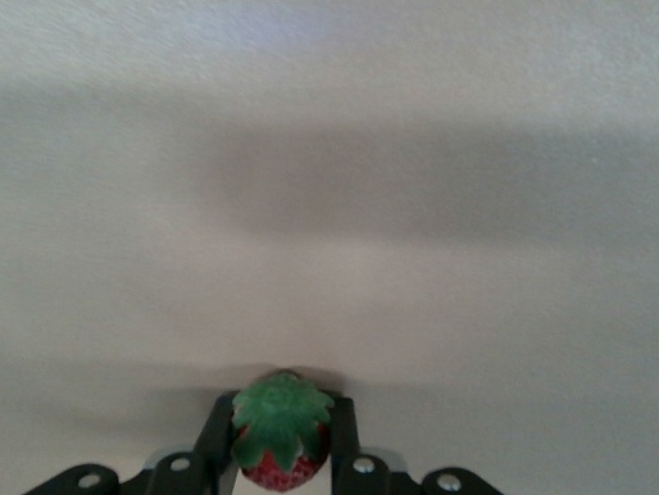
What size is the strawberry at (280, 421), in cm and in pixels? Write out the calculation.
Actual span: about 3.4 cm
Edge pixels: (272, 490), (287, 370)
Span in pixels = sqrt((287 - 272)^2 + (490 - 370)^2) = 121 px
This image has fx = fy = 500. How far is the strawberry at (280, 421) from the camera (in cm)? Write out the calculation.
Distance from the camera = focal length * actual span / span in pixels = 500 * 3.4 / 121 = 14.0 cm
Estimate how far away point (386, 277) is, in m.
0.15
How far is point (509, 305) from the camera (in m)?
0.15
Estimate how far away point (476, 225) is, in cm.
14.1
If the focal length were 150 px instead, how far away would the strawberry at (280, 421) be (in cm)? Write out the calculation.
Distance from the camera = focal length * actual span / span in pixels = 150 * 3.4 / 121 = 4.2 cm
